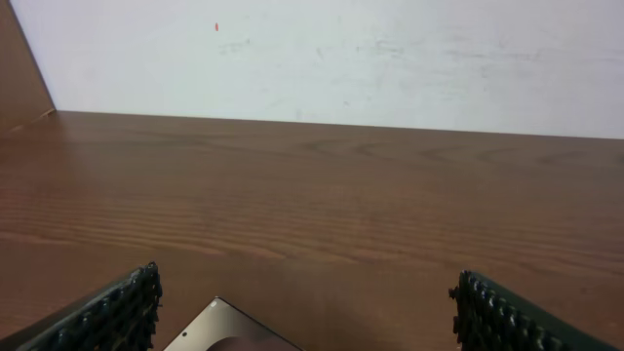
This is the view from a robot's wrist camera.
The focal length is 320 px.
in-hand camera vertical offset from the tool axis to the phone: Down: 14.2 centimetres
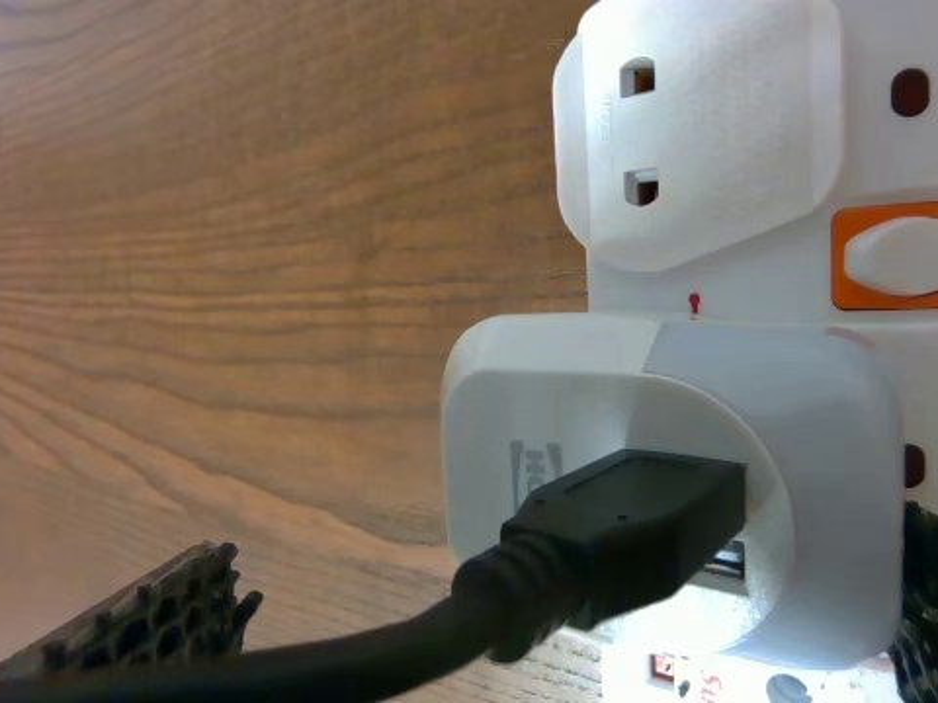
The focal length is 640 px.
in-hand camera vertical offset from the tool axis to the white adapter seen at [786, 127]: Up: 6.2 centimetres
